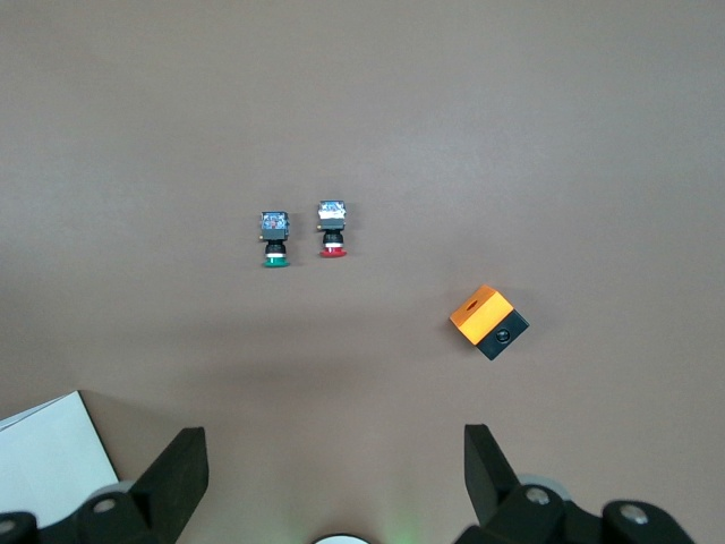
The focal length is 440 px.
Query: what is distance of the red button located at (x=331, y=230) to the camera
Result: 0.625 meters
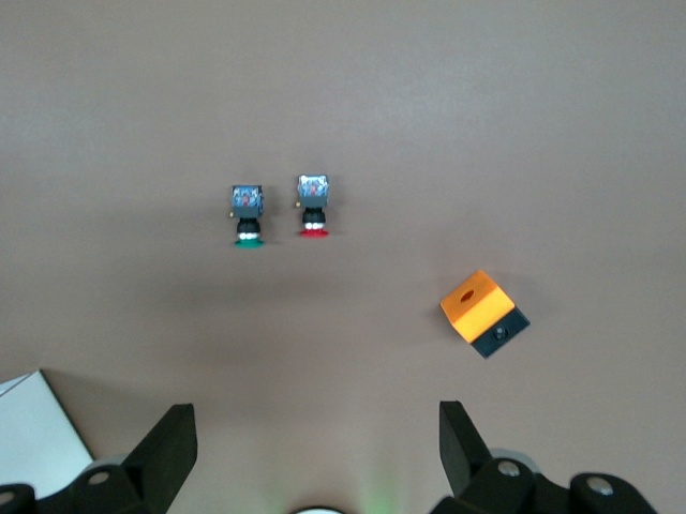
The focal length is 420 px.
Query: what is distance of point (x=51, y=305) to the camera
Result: 0.578 meters
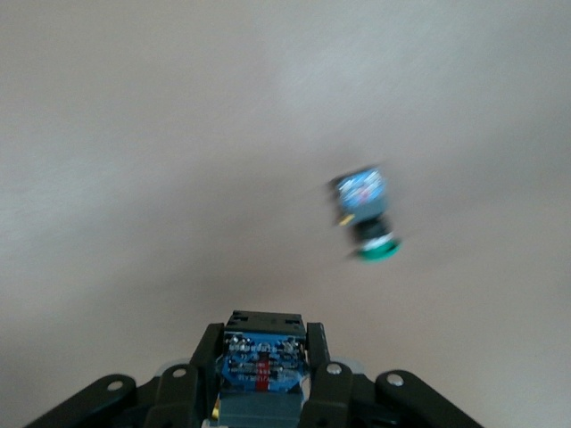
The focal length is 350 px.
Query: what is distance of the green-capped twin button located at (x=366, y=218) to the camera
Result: 0.296 meters
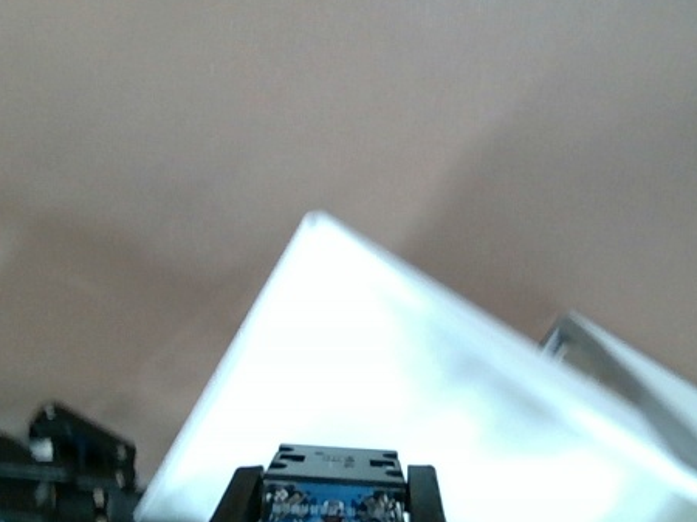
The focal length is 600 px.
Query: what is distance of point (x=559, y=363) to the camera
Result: 0.380 meters
